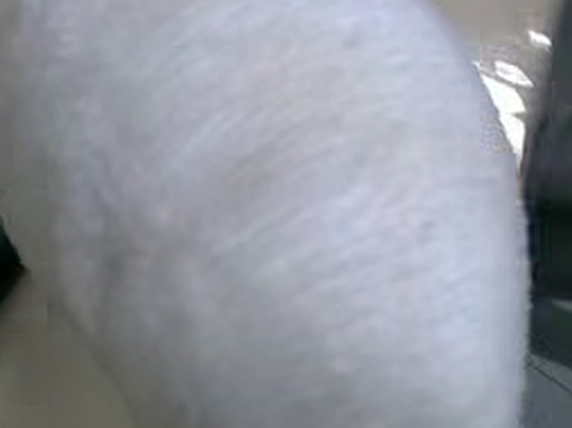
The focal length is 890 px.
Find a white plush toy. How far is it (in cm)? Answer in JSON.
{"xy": [248, 163], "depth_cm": 5.6}
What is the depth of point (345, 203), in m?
0.055
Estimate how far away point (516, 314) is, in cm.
5.9
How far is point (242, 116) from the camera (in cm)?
5.7
